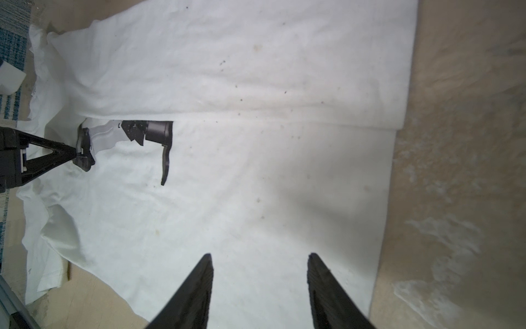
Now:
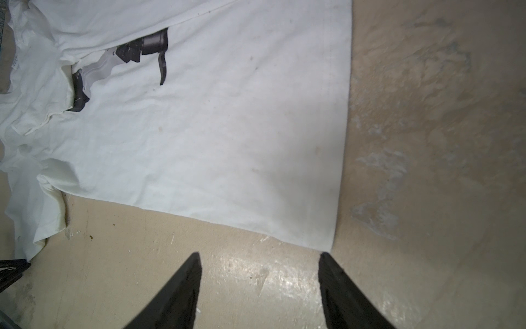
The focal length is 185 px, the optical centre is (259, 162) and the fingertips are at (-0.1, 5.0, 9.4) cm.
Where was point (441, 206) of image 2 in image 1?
out of view
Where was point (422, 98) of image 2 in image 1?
[513, 156]
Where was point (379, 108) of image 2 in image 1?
[444, 161]
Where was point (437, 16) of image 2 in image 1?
out of view
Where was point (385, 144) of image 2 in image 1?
[449, 210]
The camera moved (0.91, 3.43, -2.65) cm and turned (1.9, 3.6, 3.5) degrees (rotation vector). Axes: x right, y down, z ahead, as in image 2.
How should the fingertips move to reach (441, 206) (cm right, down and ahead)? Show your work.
Match in image 1: out of view, so can't triangulate
Depth by eye: about 12.1 cm
Right of the camera: about 11.9 cm
Down from the camera: about 2.7 cm
Offset = (right, down, depth) - fingertips = (11.9, 2.7, 12.1) - (-0.1, 5.0, 9.4) = (12.0, -2.3, 2.7) cm
Between the fingers? no
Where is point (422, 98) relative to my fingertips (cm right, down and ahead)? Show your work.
Match in image 1: (513, 156)
Lens distortion: small
Without the rotation = (513, 156) rotated by (-1.9, -3.6, -3.5) degrees = (481, 148)
Disparity in x = 481 - 422 = 59 px
Pixels from centre = 481 - 259 = 222 px
Depth = (focal length * move right - pixels from centre * move ahead) / disparity = (185 * 0.91 - 222 * (-2.65)) / 59 = (168.35 - (-588.3)) / 59 = 756.65 / 59 = 12.8 cm
Right of the camera: about 11.3 cm
Down from the camera: about -4.1 cm
Offset = (right, down, depth) - fingertips = (11.3, -4.1, 12.8) - (-0.1, 5.0, 9.4) = (11.4, -9.1, 3.4) cm
Between the fingers? no
